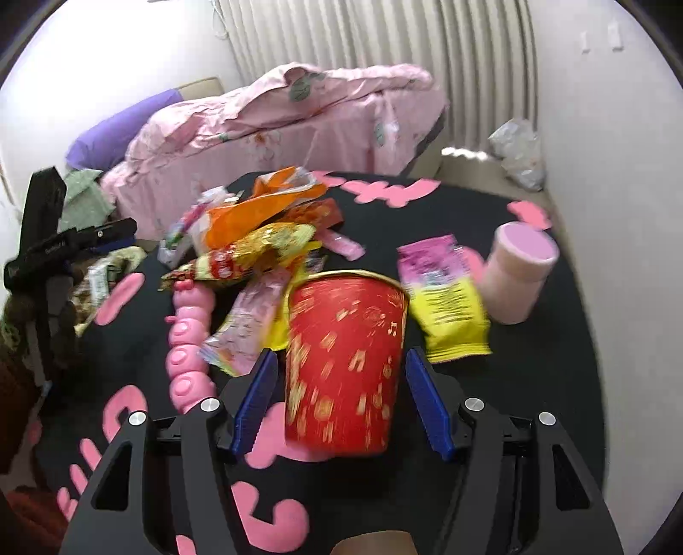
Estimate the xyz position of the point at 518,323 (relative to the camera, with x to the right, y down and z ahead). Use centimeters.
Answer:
(14.4, 3.0, 18.1)

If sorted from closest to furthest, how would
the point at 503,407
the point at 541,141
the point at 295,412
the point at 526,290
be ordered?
the point at 295,412
the point at 503,407
the point at 526,290
the point at 541,141

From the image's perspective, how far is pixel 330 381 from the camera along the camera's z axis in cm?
9.7

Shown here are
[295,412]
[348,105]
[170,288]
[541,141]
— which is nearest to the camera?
[295,412]

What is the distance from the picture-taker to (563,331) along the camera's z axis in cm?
16.7

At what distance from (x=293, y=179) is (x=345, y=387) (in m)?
0.223

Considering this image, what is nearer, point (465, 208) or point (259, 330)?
point (259, 330)

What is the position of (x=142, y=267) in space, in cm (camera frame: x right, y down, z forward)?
(-27.3, -2.7, 28.4)

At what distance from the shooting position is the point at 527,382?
145 millimetres

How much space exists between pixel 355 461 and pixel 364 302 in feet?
0.312

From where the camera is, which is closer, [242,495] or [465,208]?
[242,495]

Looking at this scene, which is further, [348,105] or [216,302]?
[348,105]

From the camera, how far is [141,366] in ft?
0.578

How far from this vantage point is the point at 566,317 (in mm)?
176

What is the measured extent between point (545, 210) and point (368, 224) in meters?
1.396

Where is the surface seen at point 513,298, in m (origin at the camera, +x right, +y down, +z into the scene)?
(0.127, 0.009, 0.166)

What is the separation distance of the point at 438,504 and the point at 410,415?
0.201 feet

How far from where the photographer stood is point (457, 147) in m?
1.795

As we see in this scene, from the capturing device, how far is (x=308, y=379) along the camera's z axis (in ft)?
0.329

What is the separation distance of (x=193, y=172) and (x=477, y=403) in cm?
83.4

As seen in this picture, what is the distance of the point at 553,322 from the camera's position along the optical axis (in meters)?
0.175

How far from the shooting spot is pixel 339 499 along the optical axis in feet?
0.365

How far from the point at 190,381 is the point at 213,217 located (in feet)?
0.427
